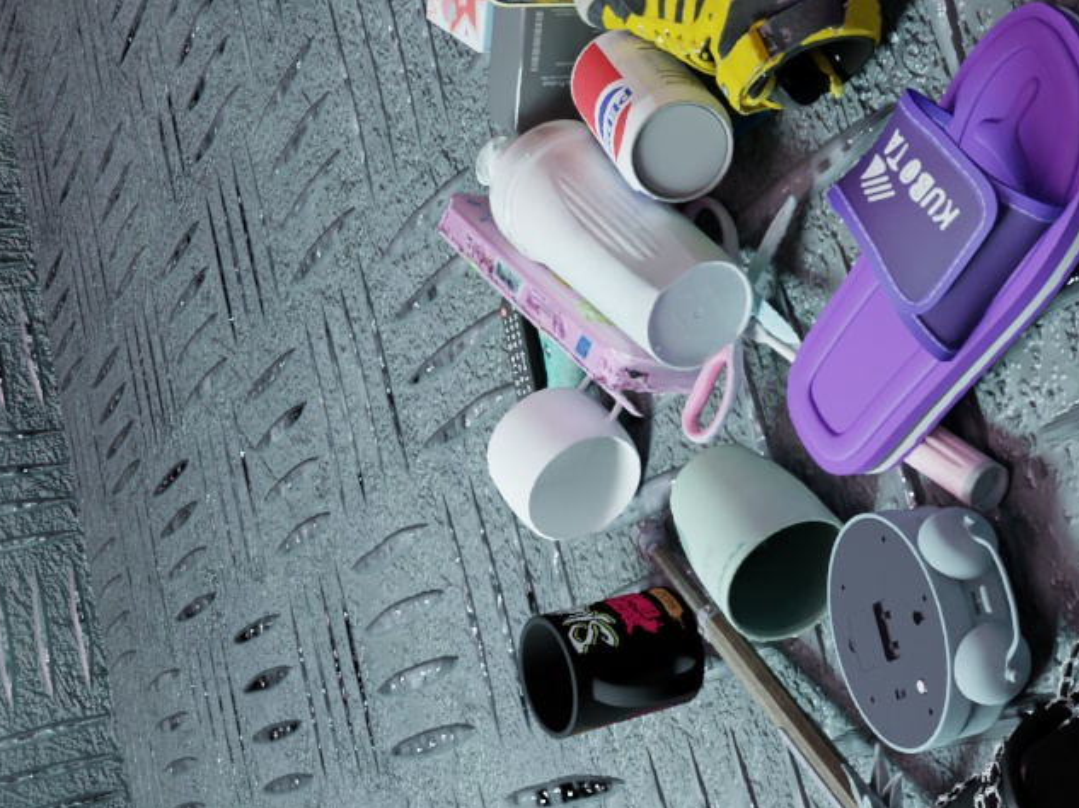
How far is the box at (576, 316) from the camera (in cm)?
105.8
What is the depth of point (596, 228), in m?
0.92
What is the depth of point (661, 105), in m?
0.91
